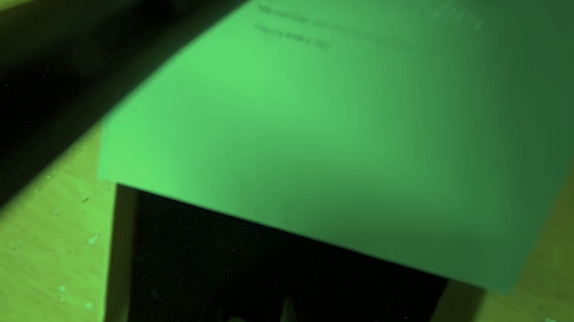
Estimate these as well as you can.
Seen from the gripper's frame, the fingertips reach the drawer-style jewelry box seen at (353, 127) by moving 0.8 in to the right, 2.4 in up and 0.2 in back.
